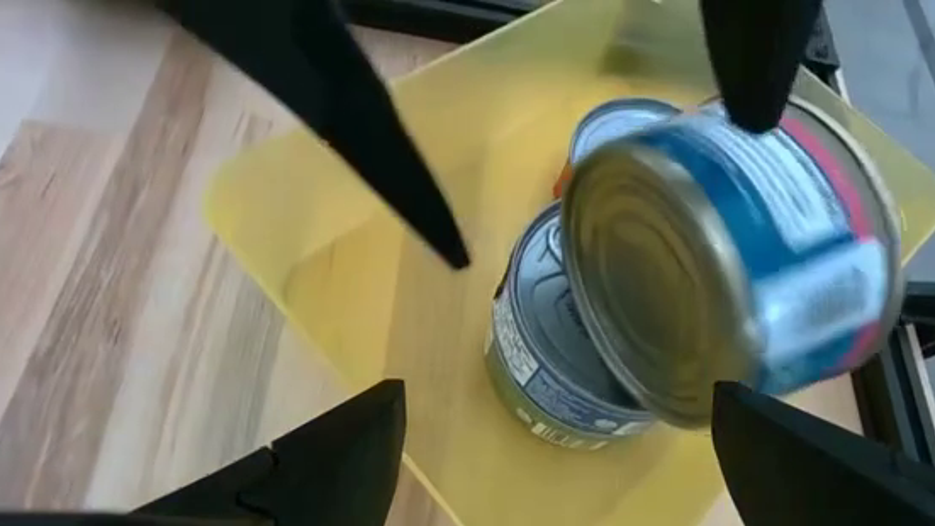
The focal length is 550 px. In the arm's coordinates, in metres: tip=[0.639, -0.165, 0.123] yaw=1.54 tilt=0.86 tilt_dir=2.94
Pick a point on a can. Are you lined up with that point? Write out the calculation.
Can: at (732, 236)
Where the gripper would land, going straight down: (475, 498)
Offset right in the image ≈ 0.032 m
Offset up in the image ≈ 0.031 m
Image right, in the arm's axes = (cos(yaw), sin(yaw)) = (cos(1.54), sin(1.54)) = (0.031, 1.000)
Image up, in the arm's axes = (-sin(yaw), cos(yaw)) = (-1.000, 0.031)
Move = offset right * image right + offset up * image up = 0.032 * (0.031, 1.000) + 0.031 * (-1.000, 0.031) = (-0.030, 0.033) m
Target = tip + move = (0.639, -0.165) + (-0.030, 0.033) = (0.609, -0.132) m
Length of the move = sqrt((-0.030)^2 + 0.033^2) = 0.045 m
Lined up (within 0.02 m)? 0.045 >= 0.02, so no
